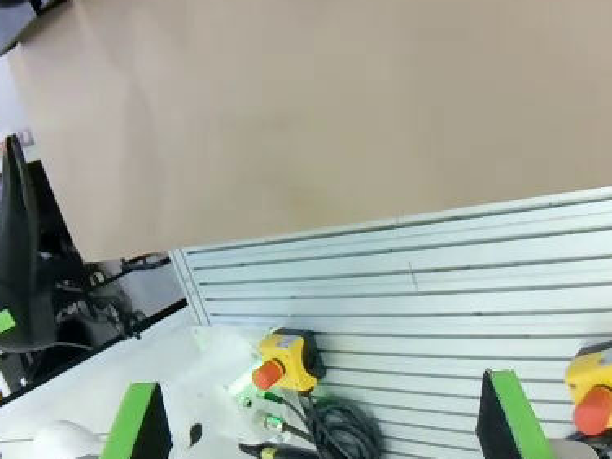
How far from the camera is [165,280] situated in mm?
2708

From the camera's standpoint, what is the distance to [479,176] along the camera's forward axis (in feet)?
1.505

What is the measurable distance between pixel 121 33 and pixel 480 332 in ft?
1.895

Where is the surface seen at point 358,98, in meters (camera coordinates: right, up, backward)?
(0.046, 0.114, -0.506)

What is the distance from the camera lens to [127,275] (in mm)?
2981

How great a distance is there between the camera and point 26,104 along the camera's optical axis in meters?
0.952

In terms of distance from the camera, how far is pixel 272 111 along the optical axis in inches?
22.82

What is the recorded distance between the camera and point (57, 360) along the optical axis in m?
3.512

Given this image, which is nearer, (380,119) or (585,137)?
(585,137)

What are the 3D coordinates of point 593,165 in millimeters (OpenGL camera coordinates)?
(207, 46, -391)

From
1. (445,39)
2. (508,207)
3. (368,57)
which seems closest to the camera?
(445,39)

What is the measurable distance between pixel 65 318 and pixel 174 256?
9.428ft

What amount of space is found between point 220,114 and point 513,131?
0.328 metres

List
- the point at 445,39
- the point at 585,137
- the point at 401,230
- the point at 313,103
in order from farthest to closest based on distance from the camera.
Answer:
1. the point at 401,230
2. the point at 313,103
3. the point at 445,39
4. the point at 585,137

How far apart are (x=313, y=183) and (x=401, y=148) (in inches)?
4.44

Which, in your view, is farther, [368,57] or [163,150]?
[163,150]

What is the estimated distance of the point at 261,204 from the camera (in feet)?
2.106

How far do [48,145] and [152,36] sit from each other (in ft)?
1.311

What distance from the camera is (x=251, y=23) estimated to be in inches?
21.73

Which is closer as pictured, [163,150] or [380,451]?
[163,150]

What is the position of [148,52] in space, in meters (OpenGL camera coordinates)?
(-0.188, 0.211, -0.671)

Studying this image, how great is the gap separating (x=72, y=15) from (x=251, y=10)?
361mm

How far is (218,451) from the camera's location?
1142 mm
